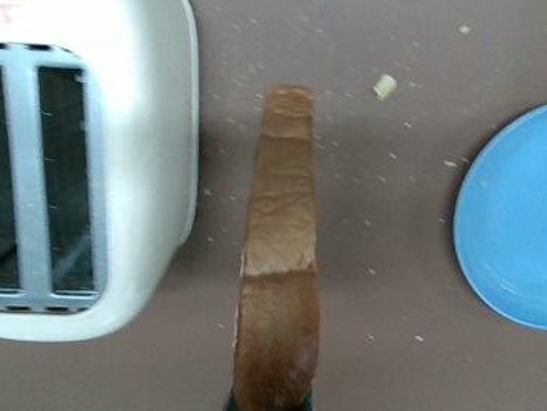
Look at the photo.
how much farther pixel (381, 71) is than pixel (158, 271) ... 3.3 inches
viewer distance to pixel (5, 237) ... 14.3 inches
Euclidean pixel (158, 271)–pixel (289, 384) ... 10.0 inches
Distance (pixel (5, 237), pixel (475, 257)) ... 13.9 inches
